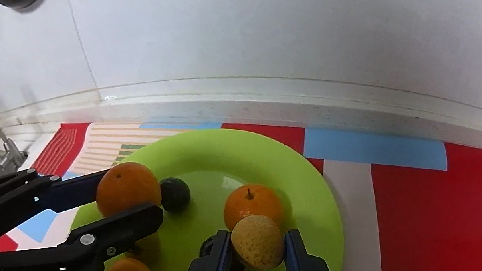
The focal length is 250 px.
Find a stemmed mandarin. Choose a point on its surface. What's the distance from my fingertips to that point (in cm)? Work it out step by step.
Where the fingertips would meet: at (259, 238), depth ~ 12.9 cm
Stemmed mandarin: at (251, 205), depth ~ 15.6 cm
Ahead = object depth - fingertip depth = 15.6 - 12.9 = 2.7 cm
Right of the fingertips ~ -0.5 cm
Down from the fingertips ~ -1.4 cm
Straight-line distance = sqrt(ahead**2 + right**2 + down**2) = sqrt(2.7**2 + (-0.5)**2 + (-1.4)**2) = 3.1 cm
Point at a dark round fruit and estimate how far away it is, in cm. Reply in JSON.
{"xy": [176, 194], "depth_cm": 18.3}
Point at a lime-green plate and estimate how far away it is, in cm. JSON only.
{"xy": [254, 151], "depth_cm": 22.0}
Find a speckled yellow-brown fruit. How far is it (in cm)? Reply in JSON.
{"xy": [258, 241], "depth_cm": 10.6}
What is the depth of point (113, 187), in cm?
12.1
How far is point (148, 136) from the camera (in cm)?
26.4
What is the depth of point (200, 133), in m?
0.240
